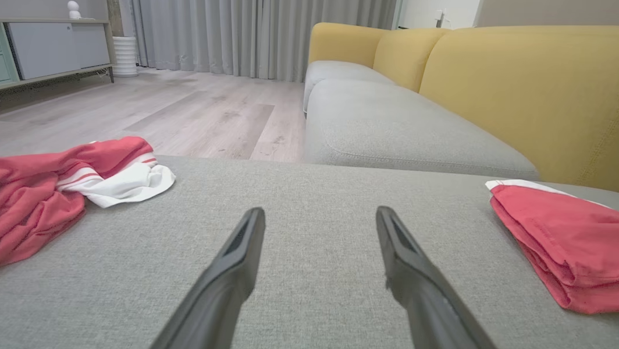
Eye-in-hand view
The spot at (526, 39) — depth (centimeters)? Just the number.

86.5

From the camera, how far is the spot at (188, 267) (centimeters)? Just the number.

22.5

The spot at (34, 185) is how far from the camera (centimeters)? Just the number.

26.5

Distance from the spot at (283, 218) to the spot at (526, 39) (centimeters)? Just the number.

101.9

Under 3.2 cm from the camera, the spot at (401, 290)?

nope

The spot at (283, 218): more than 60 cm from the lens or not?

nope

